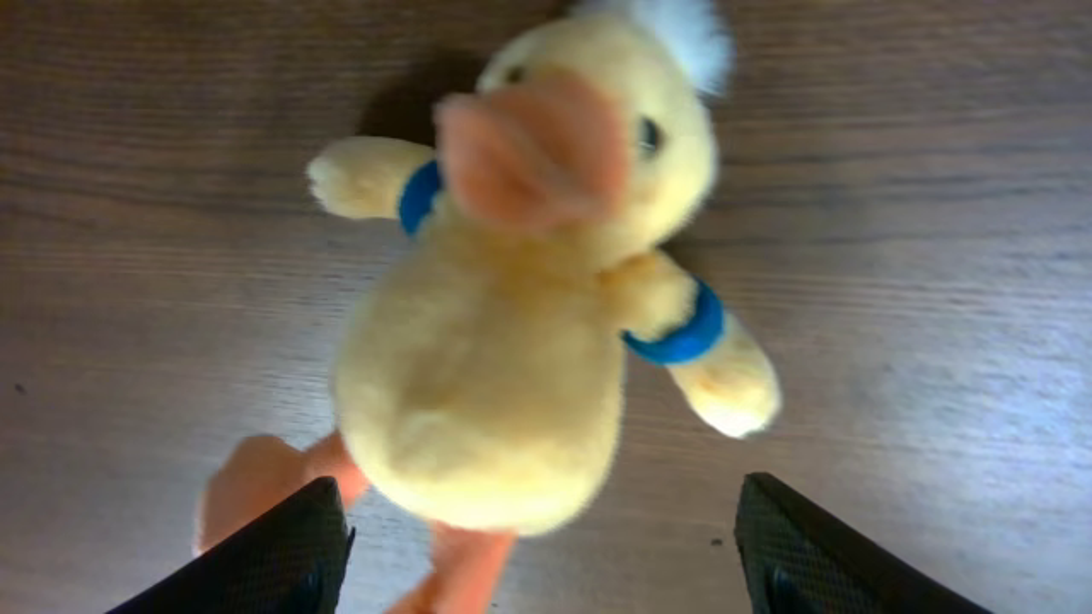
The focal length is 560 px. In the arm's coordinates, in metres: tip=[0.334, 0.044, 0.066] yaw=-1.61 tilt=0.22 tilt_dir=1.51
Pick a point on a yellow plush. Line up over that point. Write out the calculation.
Yellow plush: pixel (480, 372)
Spot straight below the gripper: (554, 465)
Error right in the picture ≈ -0.015 m
Error up in the picture ≈ 0.016 m
Picture right, in the arm's axes = (cos(yaw), sin(yaw)) = (cos(-1.61), sin(-1.61)) = (-0.039, -0.999)
Picture up, in the arm's axes = (-sin(yaw), cos(yaw)) = (0.999, -0.039)
Move = error right × picture right + error up × picture up = -0.015 × (-0.039, -0.999) + 0.016 × (0.999, -0.039) = (0.017, 0.014) m
Target = tip + move = (0.334, 0.044) + (0.017, 0.014) = (0.351, 0.058) m
Distance to move = √(0.017² + 0.014²) = 0.022 m
Lined up before the move (within 0.02 m)? 0.022 ≥ 0.02, so no
